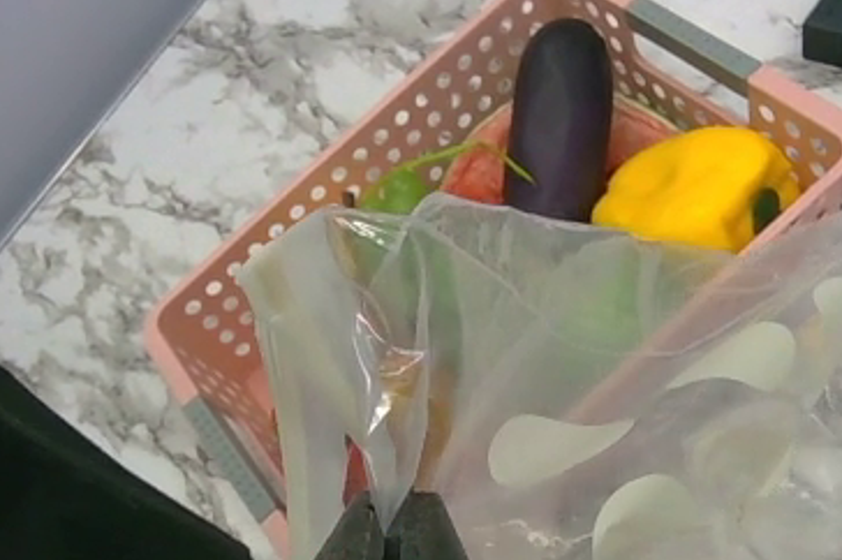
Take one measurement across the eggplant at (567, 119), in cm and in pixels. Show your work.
Physical size ≈ 4.8 cm
Edge pixels: (512, 114), (609, 123)
Size in pixels = √((609 − 512)² + (123 − 114)²) = 97 px
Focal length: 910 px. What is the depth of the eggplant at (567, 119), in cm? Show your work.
Distance = focal length × physical size ÷ size in pixels = 910 × 4.8 ÷ 97 = 45.0 cm
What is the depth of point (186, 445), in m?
0.534
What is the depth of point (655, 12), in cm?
42.8
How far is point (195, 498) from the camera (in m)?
0.516
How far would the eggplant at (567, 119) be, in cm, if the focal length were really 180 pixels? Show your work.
Distance = focal length × physical size ÷ size in pixels = 180 × 4.8 ÷ 97 = 8.9 cm
